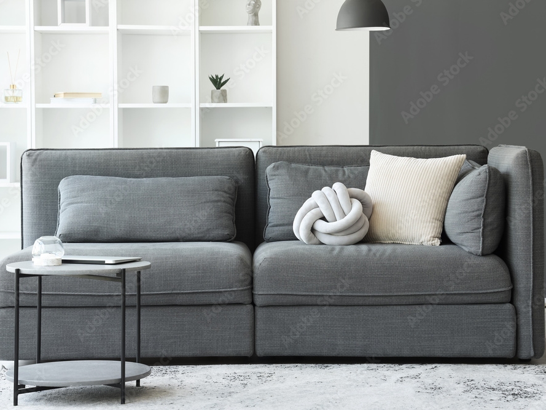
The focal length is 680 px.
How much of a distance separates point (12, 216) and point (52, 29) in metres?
1.20

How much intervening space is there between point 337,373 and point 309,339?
0.18 metres

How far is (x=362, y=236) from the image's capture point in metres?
2.85

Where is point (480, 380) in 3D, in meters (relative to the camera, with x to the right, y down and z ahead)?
(0.76, 0.64, 2.47)

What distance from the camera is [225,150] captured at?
11.0 ft

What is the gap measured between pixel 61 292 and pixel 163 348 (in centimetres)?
45

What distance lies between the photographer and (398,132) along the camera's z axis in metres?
4.28

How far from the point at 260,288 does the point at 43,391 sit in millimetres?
866

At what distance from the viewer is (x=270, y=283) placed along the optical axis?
263 centimetres

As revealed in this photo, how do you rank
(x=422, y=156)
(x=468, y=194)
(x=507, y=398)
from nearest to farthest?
(x=507, y=398) < (x=468, y=194) < (x=422, y=156)

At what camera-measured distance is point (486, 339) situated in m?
2.64

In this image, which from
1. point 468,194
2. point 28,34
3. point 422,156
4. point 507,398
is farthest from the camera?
point 28,34

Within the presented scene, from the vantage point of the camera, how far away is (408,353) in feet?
8.69

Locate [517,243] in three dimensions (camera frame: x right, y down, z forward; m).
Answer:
(0.96, 0.15, 2.67)

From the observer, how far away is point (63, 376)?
85.8 inches

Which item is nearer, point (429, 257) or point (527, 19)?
point (429, 257)

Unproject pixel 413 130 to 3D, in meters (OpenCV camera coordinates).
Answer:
(0.88, -0.47, 4.26)

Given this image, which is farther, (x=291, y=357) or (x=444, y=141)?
(x=444, y=141)

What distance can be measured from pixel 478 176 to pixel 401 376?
0.86 m

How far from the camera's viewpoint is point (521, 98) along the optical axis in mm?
4167

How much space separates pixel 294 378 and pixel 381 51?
2.50 m

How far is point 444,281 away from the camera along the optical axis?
261 centimetres

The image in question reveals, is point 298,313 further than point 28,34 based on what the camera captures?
No
